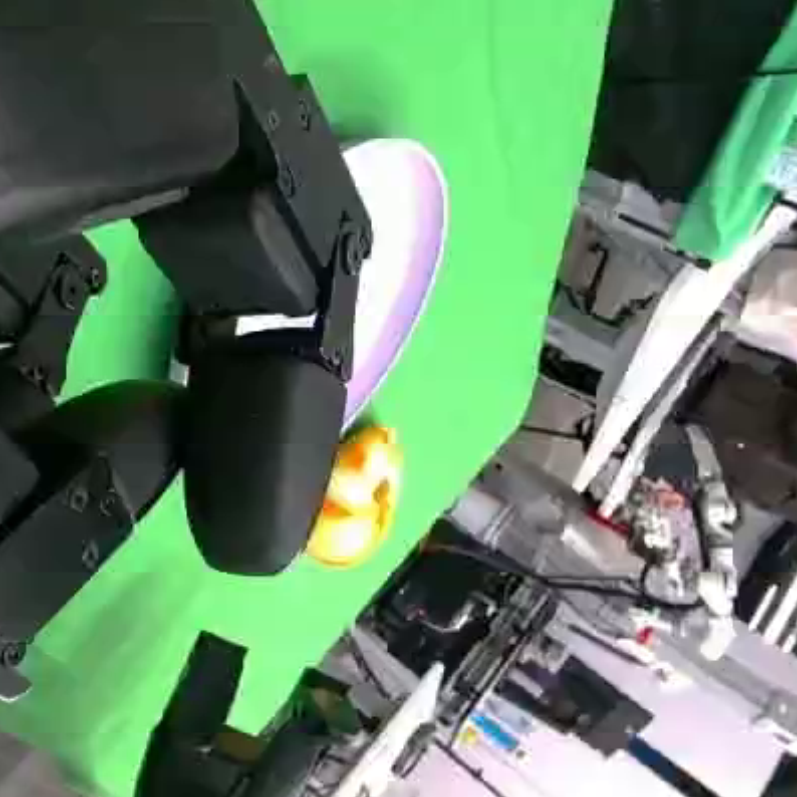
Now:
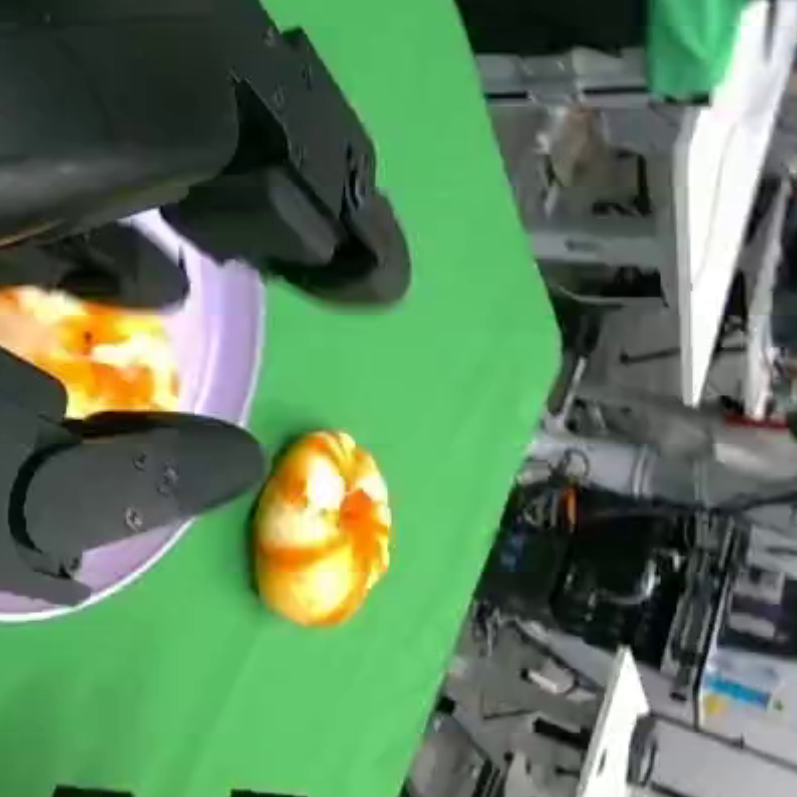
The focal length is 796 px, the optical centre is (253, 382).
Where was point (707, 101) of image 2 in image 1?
[706, 267]
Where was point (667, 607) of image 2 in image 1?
[465, 644]
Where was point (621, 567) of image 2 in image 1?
[445, 598]
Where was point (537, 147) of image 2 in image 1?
hidden
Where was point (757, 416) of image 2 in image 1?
[606, 515]
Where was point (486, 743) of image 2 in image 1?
hidden
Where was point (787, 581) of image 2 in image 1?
[570, 657]
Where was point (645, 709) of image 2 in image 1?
[428, 720]
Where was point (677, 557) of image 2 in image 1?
[492, 606]
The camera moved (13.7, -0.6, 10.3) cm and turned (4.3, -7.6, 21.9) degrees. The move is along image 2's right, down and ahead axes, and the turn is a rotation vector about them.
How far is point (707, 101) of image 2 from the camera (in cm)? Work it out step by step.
In image 1: (706, 267)
Lens distortion: small
Without the rotation = (706, 267) rotated by (-4.3, 7.6, -21.9) degrees = (774, 127)
Shift in x = 774 - 707 = 67 px
Pixels from centre = 774 - 253 = 521 px
Depth = (focal length * move right - pixels from centre * move ahead) / shift = (796 * 13.7 - 521 * 10.3) / 67 = (10905.2 - 5366.3) / 67 = 5538.9 / 67 = 82.7 cm
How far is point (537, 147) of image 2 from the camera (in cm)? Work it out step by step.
In image 1: hidden, so can't triangulate
Depth by eye ≈ 233.0 cm
